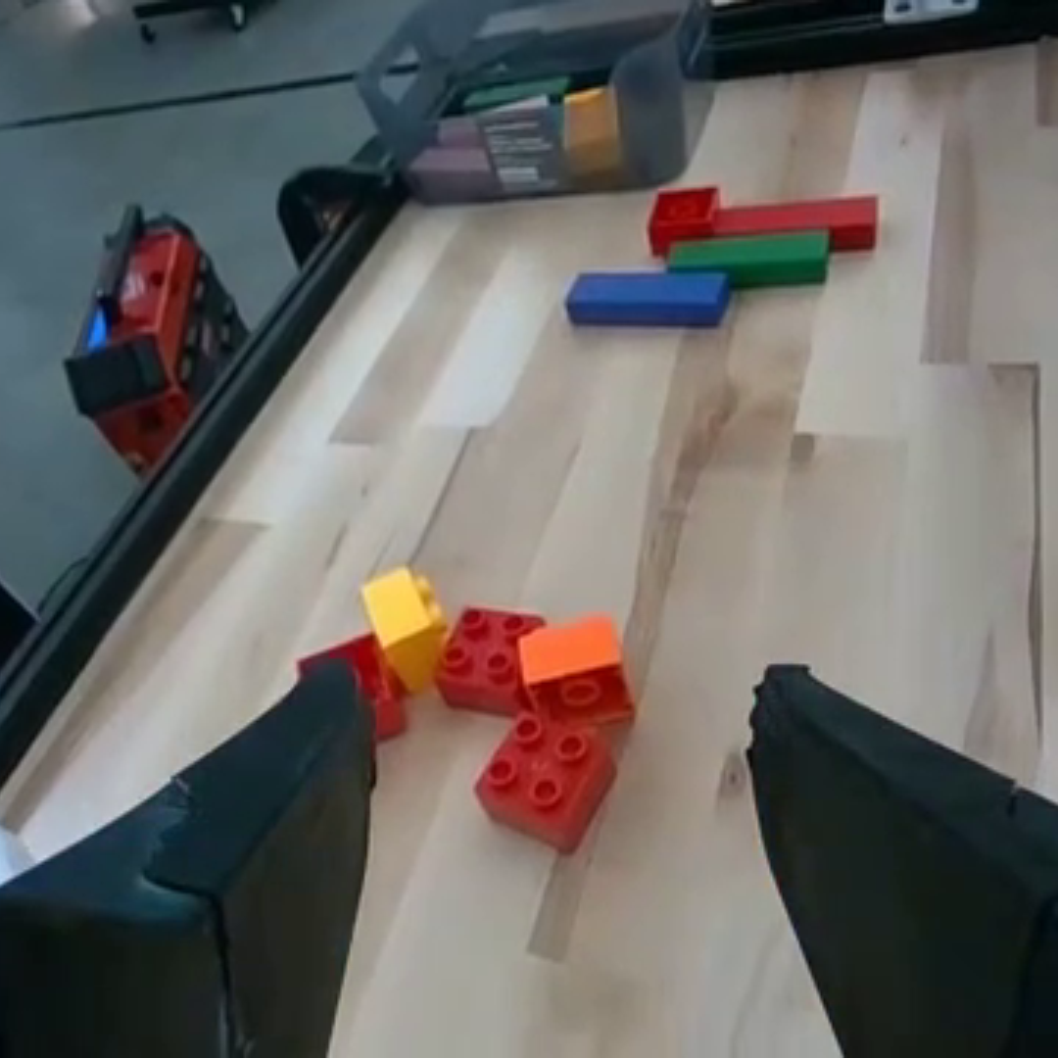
Prompt: Estimate the long red block @ (545, 780)'s real width, not how big it looks in the image.
Response: 34 mm

Prompt: Which is closer: the blue bar @ (618, 298), the orange block @ (565, 650)?
Response: the orange block

Prompt: what's the real distance the long red block @ (545, 780) to the blue bar @ (618, 298)
Response: 257 mm

